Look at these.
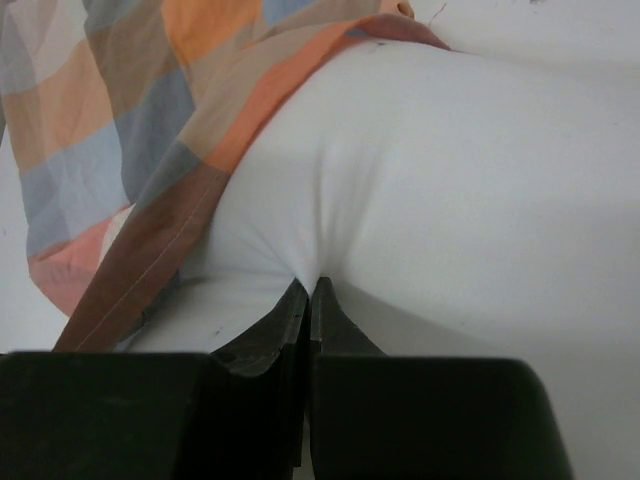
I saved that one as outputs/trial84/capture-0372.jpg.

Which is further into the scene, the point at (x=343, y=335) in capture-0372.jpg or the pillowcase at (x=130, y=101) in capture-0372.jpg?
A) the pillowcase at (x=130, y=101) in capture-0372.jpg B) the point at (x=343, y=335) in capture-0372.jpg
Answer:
A) the pillowcase at (x=130, y=101) in capture-0372.jpg
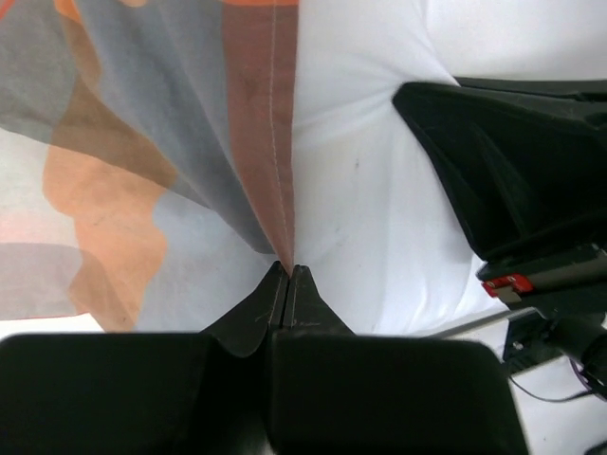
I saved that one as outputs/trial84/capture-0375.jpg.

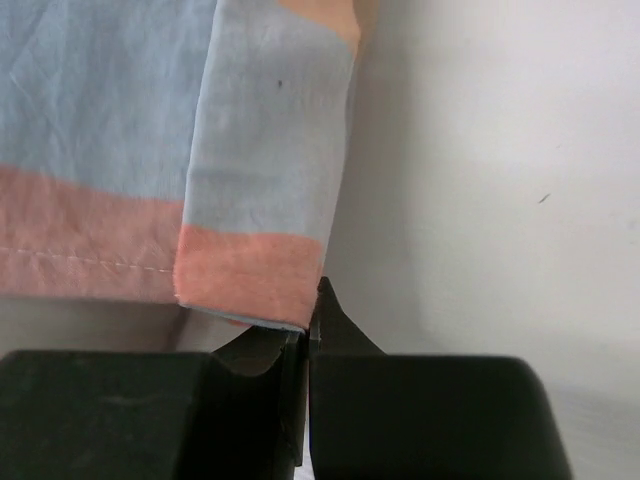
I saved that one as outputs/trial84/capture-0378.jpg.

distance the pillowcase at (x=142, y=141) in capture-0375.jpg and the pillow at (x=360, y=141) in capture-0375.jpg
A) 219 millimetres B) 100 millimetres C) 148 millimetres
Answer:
B) 100 millimetres
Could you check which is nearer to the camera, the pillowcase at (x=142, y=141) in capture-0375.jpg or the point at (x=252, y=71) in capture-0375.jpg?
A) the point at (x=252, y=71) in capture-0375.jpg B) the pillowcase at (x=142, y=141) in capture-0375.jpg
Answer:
A) the point at (x=252, y=71) in capture-0375.jpg
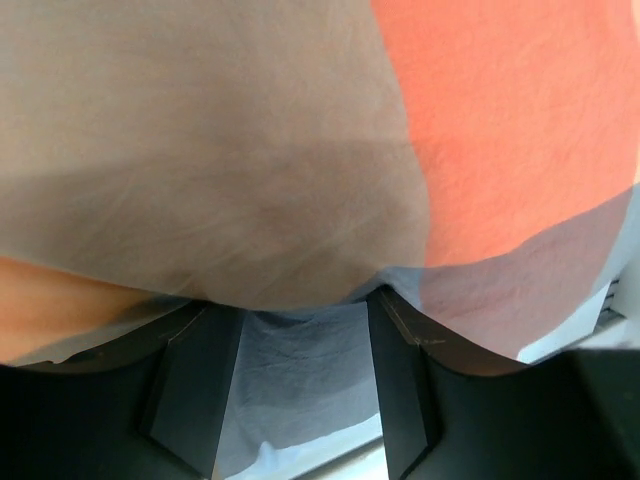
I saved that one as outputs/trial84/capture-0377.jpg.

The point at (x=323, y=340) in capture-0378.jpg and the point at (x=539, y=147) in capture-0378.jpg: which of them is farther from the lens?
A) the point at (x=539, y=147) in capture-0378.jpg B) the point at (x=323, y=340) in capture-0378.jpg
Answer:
A) the point at (x=539, y=147) in capture-0378.jpg
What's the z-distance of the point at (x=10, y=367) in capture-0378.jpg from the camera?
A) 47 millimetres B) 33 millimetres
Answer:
B) 33 millimetres
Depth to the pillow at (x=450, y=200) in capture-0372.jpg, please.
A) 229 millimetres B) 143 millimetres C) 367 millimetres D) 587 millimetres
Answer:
B) 143 millimetres
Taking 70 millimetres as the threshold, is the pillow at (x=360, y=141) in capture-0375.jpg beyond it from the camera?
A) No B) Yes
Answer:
B) Yes
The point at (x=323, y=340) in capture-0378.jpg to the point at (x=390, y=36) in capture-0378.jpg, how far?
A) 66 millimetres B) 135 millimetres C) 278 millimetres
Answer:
C) 278 millimetres
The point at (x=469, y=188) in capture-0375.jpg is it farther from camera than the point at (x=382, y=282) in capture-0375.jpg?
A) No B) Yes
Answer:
A) No
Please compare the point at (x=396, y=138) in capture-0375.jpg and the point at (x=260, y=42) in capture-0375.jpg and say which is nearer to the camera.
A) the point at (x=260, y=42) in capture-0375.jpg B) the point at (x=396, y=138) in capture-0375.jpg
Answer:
A) the point at (x=260, y=42) in capture-0375.jpg
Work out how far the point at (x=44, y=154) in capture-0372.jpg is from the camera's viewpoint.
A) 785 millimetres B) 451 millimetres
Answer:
B) 451 millimetres
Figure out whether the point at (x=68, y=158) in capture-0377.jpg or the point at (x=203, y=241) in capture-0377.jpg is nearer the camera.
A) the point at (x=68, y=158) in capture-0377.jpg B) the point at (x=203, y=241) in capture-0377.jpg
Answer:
A) the point at (x=68, y=158) in capture-0377.jpg
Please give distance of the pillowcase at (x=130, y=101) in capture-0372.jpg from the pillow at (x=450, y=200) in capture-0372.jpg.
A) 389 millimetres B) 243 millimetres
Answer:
A) 389 millimetres
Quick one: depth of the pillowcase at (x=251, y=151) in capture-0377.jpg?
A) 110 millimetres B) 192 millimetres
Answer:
A) 110 millimetres
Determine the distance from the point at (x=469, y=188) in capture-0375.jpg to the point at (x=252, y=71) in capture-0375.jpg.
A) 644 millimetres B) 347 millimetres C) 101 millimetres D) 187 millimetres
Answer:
C) 101 millimetres
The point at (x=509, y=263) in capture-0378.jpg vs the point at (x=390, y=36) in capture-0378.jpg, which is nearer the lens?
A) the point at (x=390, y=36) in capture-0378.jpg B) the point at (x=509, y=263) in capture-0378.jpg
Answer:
B) the point at (x=509, y=263) in capture-0378.jpg
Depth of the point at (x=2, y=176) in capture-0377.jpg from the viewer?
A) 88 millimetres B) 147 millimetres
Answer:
A) 88 millimetres
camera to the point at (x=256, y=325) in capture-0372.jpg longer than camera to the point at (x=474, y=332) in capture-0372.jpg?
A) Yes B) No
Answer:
B) No
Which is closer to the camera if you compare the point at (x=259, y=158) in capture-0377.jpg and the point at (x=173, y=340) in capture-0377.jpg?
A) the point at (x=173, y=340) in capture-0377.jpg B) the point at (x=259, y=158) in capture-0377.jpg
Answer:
A) the point at (x=173, y=340) in capture-0377.jpg
